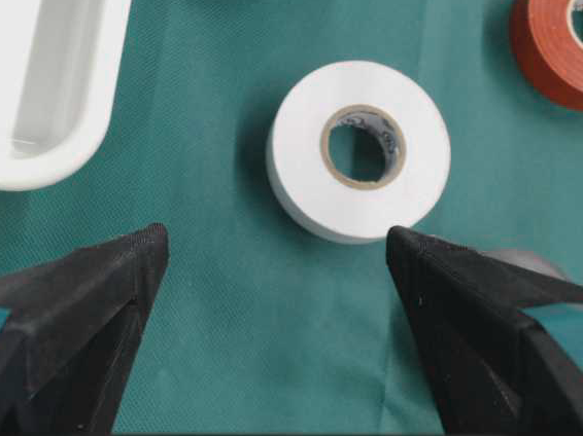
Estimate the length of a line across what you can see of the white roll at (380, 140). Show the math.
Physical size ~ 7.7 cm
Endpoints: (272, 187), (440, 114)
Apparent size = sqrt((440 - 272)**2 + (187 - 114)**2) = 183 px
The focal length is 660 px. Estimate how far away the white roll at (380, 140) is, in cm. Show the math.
Depth = focal length * physical size / apparent size = 660 * 7.7 / 183 = 27.8 cm
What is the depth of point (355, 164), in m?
0.29
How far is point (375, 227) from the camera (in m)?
0.26
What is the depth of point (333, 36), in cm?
29.5
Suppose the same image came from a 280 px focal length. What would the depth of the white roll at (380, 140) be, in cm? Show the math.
Depth = focal length * physical size / apparent size = 280 * 7.7 / 183 = 11.8 cm
